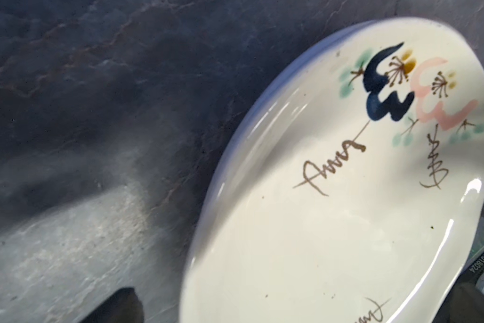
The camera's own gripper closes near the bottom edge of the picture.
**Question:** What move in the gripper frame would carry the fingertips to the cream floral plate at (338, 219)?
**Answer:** 0.027m right / 0.027m down / 0.065m forward.

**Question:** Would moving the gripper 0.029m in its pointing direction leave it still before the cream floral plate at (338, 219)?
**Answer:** Yes.

